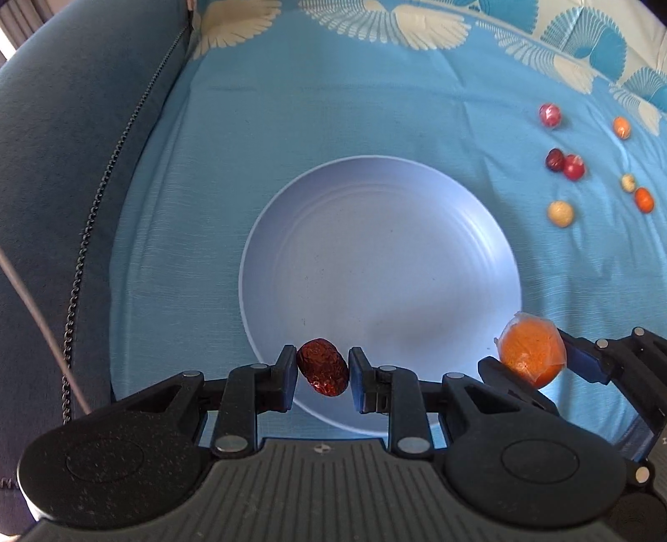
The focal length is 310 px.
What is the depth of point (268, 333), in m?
0.19
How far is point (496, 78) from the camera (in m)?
0.31
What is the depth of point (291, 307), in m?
0.21
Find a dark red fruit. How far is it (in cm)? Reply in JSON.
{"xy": [554, 160], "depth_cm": 25.8}
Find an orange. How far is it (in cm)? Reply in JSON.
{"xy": [531, 347], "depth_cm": 12.8}
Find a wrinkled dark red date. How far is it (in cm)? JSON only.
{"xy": [325, 369], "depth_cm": 13.3}
